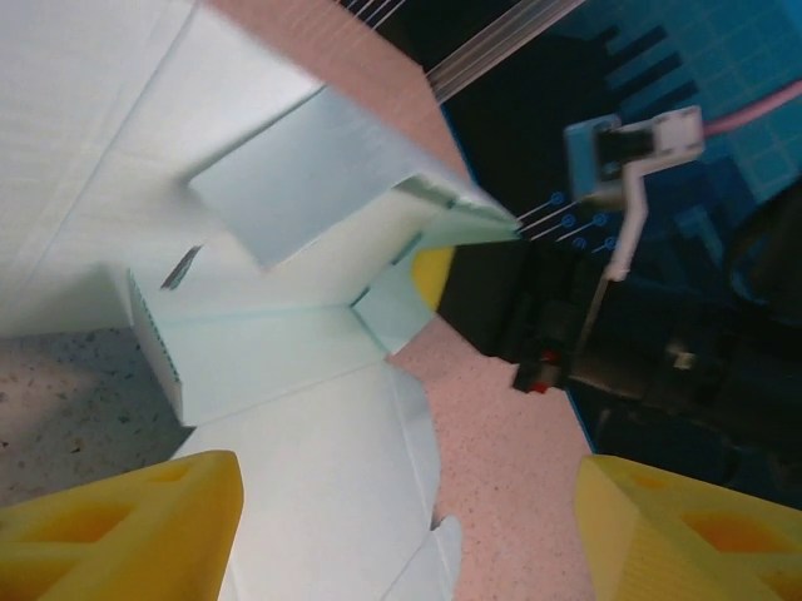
Operator: How far should the end effector advance along its axis to be level with the box near (290, 376), in inches? Just the number.
Robot: 4.2
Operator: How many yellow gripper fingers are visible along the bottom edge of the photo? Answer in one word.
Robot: Two
Operator: From the jaws, how far left or right is the box near (290, 376), in inches? Just the number. Positive means right.
Robot: -2.0
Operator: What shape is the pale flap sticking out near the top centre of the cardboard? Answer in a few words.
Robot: Flat and roughly rectangular
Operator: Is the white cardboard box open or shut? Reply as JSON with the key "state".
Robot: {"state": "open"}
